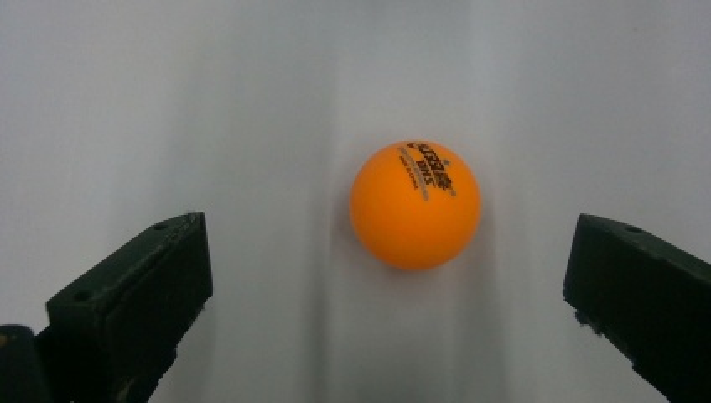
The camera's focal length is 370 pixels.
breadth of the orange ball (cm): 3.7
